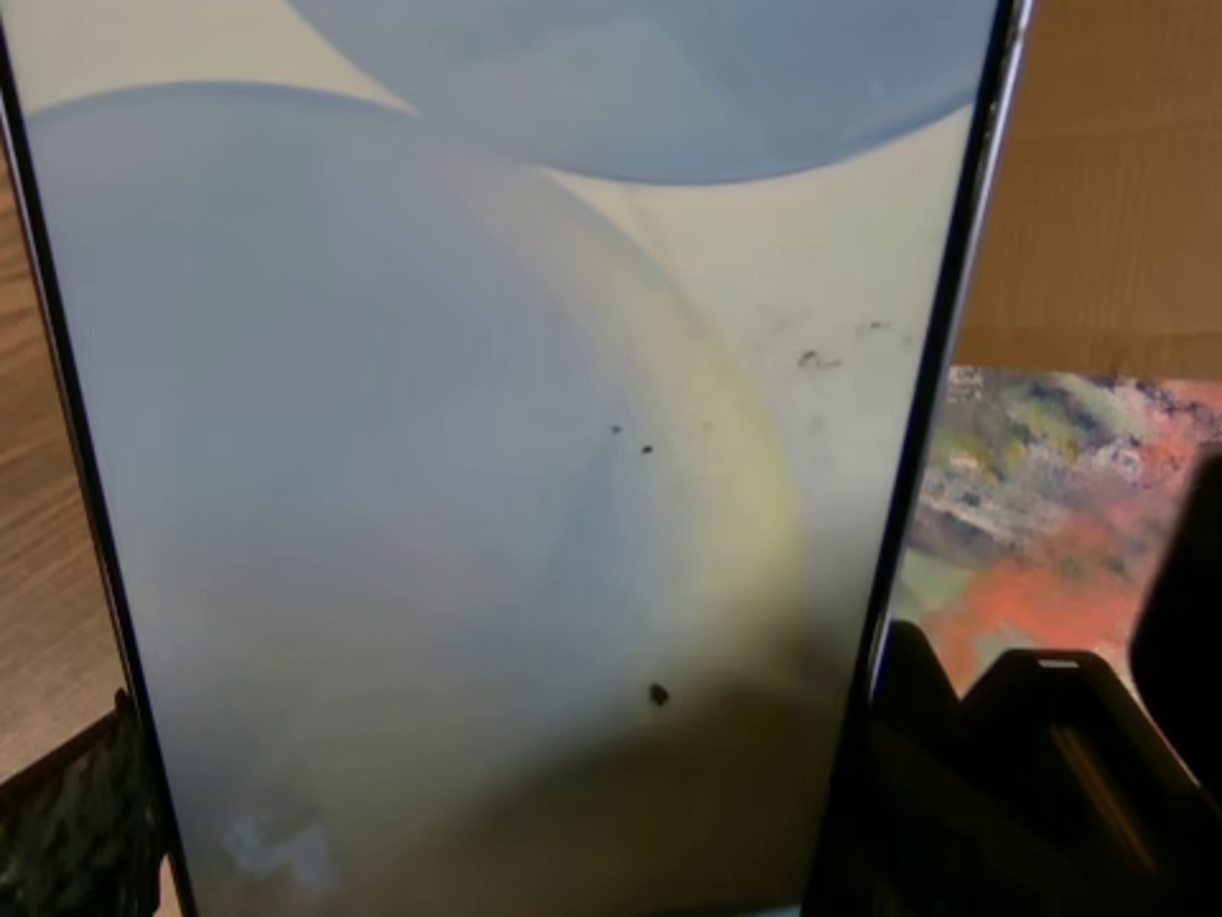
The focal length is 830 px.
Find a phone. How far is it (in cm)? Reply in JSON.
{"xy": [500, 263], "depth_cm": 6.7}
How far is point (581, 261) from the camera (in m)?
0.07
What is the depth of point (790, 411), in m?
0.07
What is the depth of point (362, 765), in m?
0.09
